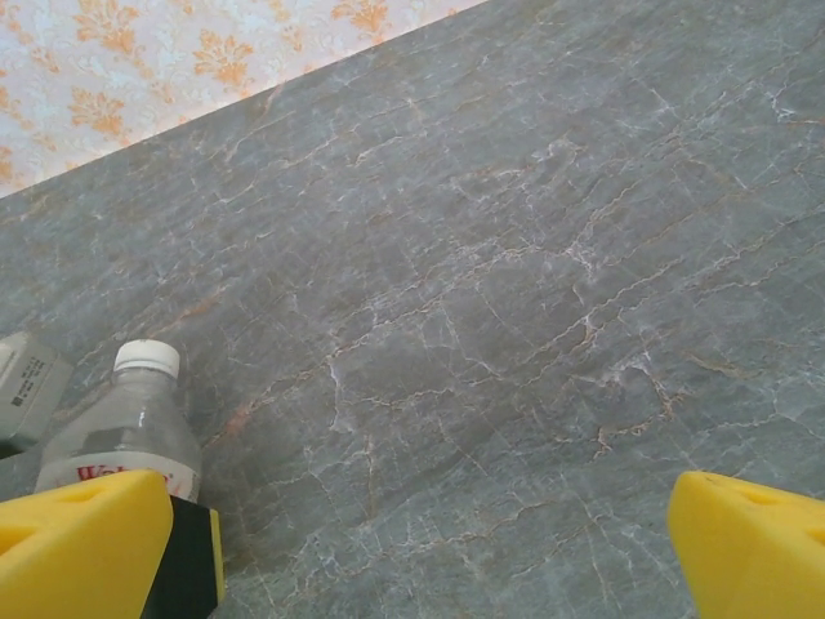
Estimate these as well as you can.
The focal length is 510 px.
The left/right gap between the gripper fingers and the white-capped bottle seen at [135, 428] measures 0.122m left.
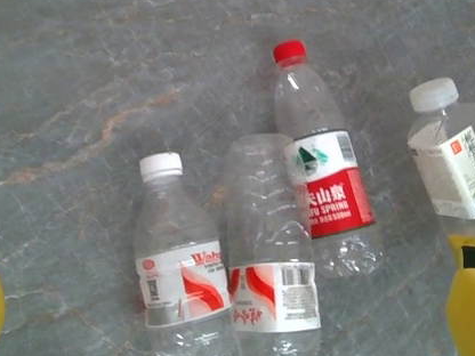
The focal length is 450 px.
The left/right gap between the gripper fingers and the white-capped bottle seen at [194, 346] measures 0.019m left.
